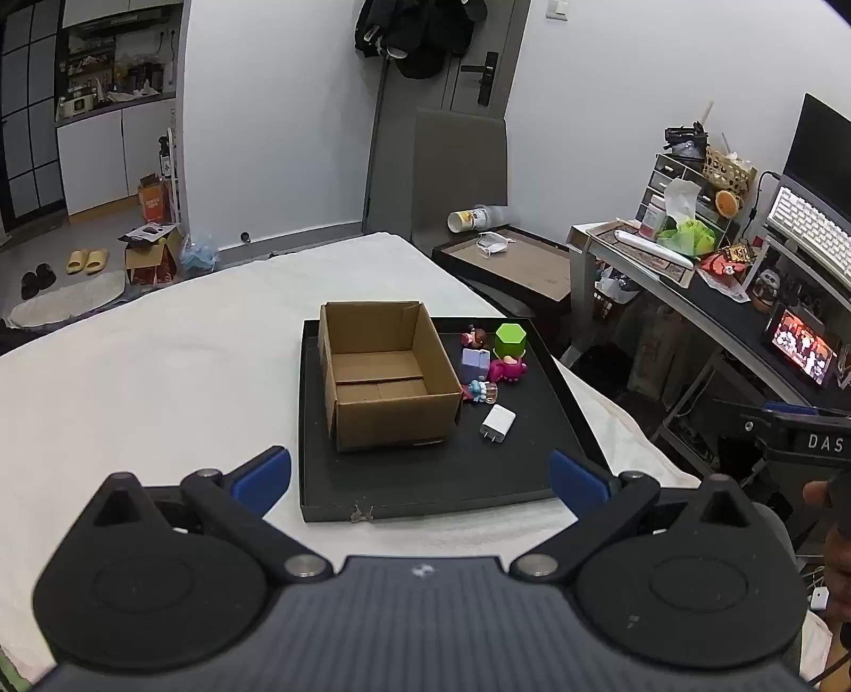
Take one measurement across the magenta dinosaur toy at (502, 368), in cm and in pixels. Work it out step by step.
Actual span ≈ 6.6 cm
Edge pixels: (488, 370), (527, 367)
Apparent span = √((527 - 488)² + (370 - 367)²) = 39 px
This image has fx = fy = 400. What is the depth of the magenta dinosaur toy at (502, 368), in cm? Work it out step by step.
Depth = focal length × actual span / apparent span = 400 × 6.6 / 39 = 67.7 cm
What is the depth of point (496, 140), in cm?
116.0
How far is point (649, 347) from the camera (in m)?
0.878
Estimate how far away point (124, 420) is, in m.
0.467
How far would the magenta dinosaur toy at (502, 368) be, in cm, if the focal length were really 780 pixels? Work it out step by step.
Depth = focal length × actual span / apparent span = 780 × 6.6 / 39 = 132.0 cm
